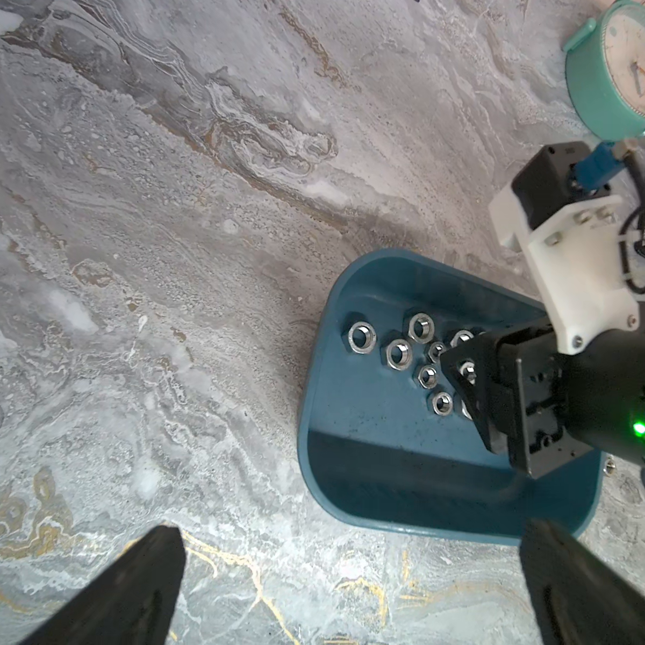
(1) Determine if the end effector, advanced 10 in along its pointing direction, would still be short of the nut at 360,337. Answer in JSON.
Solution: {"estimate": false}
